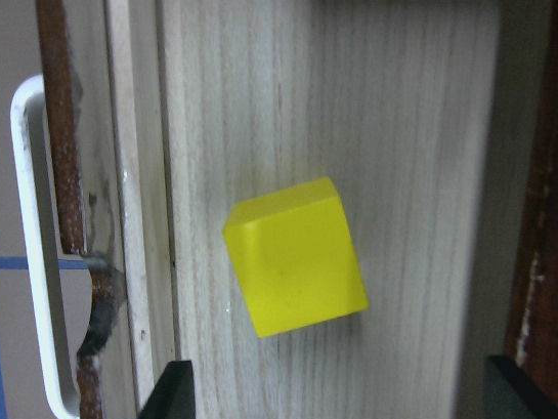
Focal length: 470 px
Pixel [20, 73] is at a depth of 13 inches.
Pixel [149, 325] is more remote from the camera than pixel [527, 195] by 2 inches.
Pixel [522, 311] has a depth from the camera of 6 inches.
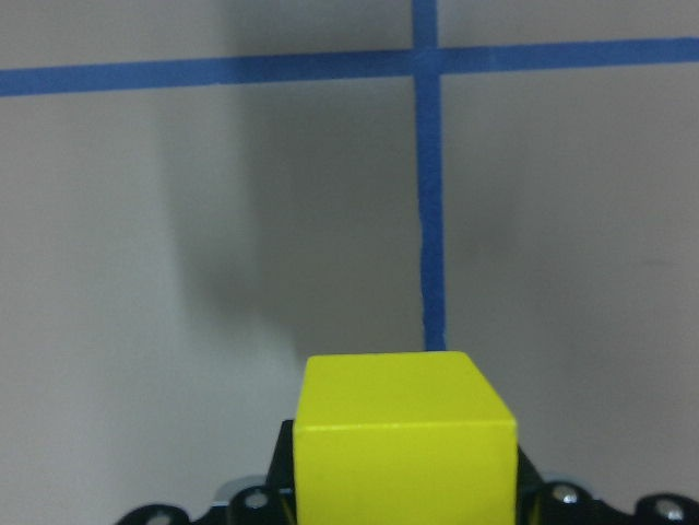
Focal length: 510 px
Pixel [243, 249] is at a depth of 8 inches.
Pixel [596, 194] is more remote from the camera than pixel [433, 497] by 4 inches.
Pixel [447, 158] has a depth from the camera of 8 inches.
